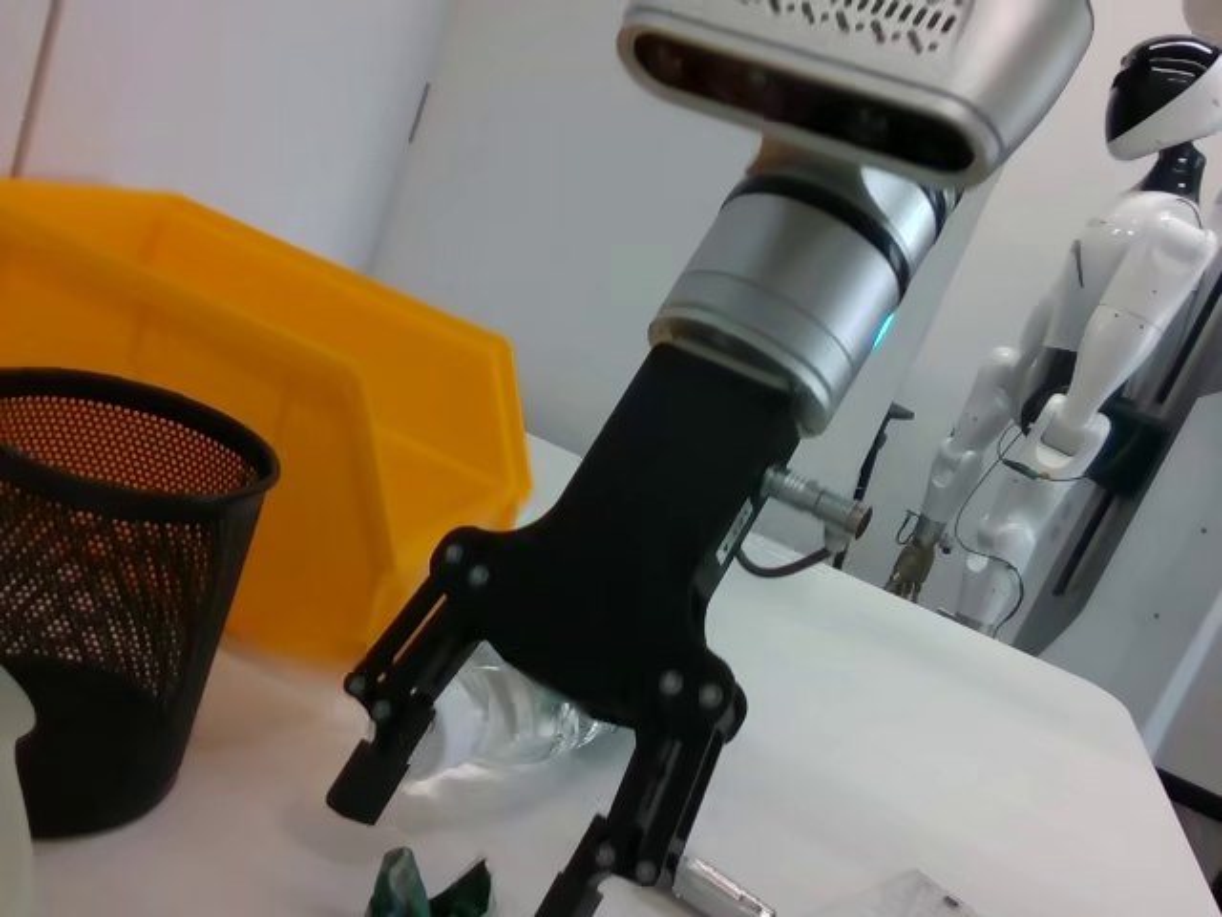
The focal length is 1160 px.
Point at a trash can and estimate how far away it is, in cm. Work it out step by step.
Position in the image: (125, 660)
Edge pixels: (139, 384), (139, 816)
Apparent size = 816 - 384 = 432 px
Physical size ≈ 12.4 cm
Depth = focal length · physical size / apparent size = 1160 · 12.4 / 432 = 33.3 cm
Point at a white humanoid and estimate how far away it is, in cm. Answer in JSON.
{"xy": [1138, 258], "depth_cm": 174.5}
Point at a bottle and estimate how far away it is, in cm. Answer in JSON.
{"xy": [499, 721], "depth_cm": 38.0}
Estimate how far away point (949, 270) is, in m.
0.789
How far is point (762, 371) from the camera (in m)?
0.289
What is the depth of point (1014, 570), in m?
1.792
